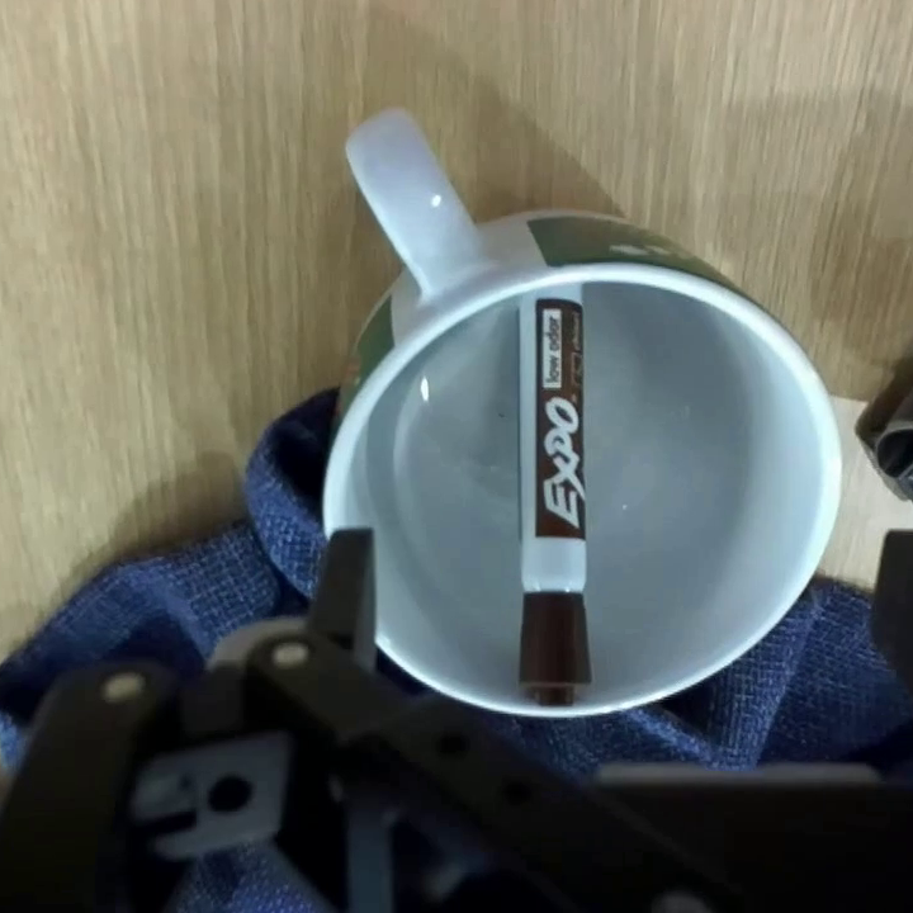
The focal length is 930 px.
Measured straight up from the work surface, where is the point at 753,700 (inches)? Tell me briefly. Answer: The point at 753,700 is 1.7 in above the work surface.
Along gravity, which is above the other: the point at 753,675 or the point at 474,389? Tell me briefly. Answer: The one that's higher is the point at 753,675.
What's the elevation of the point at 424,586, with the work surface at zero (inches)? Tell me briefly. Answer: Measured up from the work surface, the point at 424,586 is at 2.8 in.
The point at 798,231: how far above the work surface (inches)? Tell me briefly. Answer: The point at 798,231 is 0.0 in above the work surface.
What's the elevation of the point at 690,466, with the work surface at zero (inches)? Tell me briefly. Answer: The point at 690,466 is 1.8 in above the work surface.
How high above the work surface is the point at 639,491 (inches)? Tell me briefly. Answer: Relative to the work surface, the height of the point at 639,491 is 1.5 in.
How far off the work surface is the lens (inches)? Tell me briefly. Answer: The camera is 10.6 in above the work surface.
